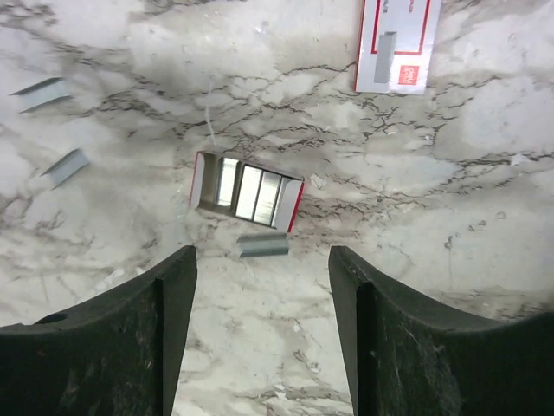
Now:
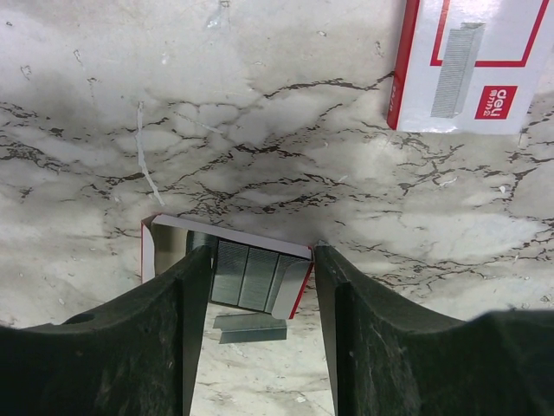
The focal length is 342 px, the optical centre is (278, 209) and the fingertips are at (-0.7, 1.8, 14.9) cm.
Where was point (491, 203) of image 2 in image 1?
[421, 148]
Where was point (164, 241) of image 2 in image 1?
[209, 166]
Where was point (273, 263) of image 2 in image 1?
[277, 183]
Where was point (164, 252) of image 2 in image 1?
[209, 176]
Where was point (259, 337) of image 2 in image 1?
[268, 256]
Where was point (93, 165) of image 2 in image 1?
[177, 115]
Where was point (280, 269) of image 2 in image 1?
[282, 187]
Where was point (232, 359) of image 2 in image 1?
[246, 281]
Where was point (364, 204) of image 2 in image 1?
[341, 147]
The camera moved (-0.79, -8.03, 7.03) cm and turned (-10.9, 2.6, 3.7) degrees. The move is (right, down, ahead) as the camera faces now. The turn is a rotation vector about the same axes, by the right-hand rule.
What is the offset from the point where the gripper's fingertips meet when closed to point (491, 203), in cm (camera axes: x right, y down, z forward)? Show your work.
Match in image 1: (421, 148)
Lens distortion: small
With the camera's turn undone = (421, 148) rotated by (10.9, -2.6, -3.7) degrees = (404, 70)
Parallax in y = 70 - 203 = -133 px
Pixels from centre = 70 - 209 = -139 px
Depth = (focal length · move down - pixels from centre · move ahead) / parallax = (342 · (-8.03) - (-139) · 7.03) / (-133) = (-2746.26 - (-977.17)) / (-133) = -1769.09 / (-133) = 13.3 cm
Right of the camera = (x - centre x) · depth / focal length = (491 - 278) · 13.3 / 342 = 8.3 cm
Down from the camera = (y - centre y) · depth / focal length = (203 - 209) · 13.3 / 342 = -0.2 cm
Offset = (right, down, depth) - fingertips = (8.3, -0.2, 13.3) - (-0.7, 1.8, 14.9) = (9.0, -2.0, -1.6) cm
Is that point where the fingertips would close? no
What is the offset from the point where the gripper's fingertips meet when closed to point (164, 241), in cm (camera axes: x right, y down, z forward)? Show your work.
Match in image 1: (209, 166)
Lens distortion: small
With the camera's turn undone = (209, 166) rotated by (10.9, -2.6, -3.7) degrees = (184, 102)
Parallax in y = 102 - 241 = -139 px
Pixels from centre = 102 - 209 = -107 px
Depth = (focal length · move down - pixels from centre · move ahead) / parallax = (342 · (-8.03) - (-107) · 7.03) / (-139) = (-2746.26 - (-752.21)) / (-139) = -1994.05 / (-139) = 14.3 cm
Right of the camera = (x - centre x) · depth / focal length = (164 - 278) · 14.3 / 342 = -4.8 cm
Down from the camera = (y - centre y) · depth / focal length = (241 - 209) · 14.3 / 342 = 1.3 cm
Offset = (right, down, depth) - fingertips = (-4.8, 1.3, 14.3) - (-0.7, 1.8, 14.9) = (-4.1, -0.5, -0.6) cm
Is that point where the fingertips would close? maybe
